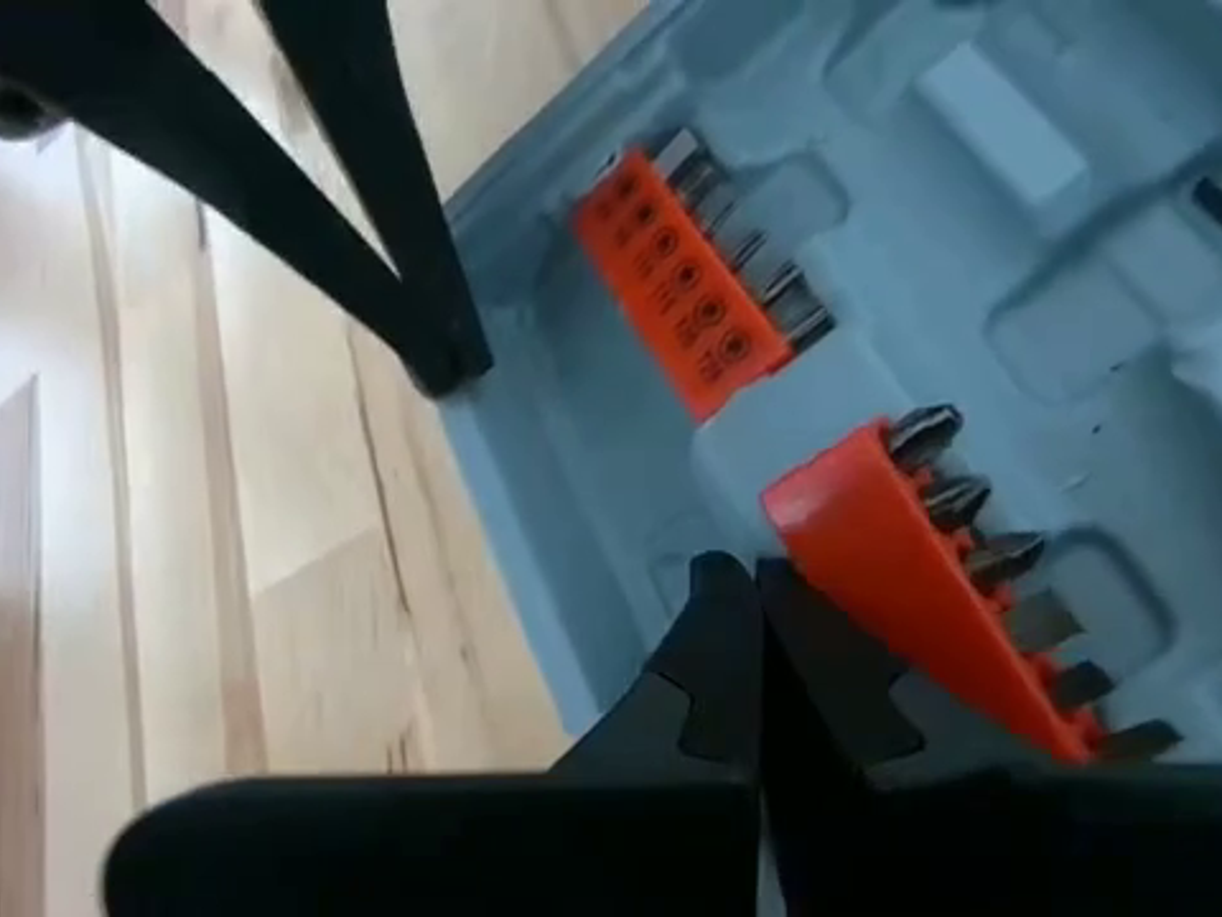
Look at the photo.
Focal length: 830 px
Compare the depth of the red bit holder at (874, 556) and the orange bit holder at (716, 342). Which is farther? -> the orange bit holder
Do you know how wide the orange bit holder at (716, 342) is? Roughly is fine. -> 0.02 metres
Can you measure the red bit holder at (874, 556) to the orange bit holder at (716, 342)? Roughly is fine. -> 0.04 metres
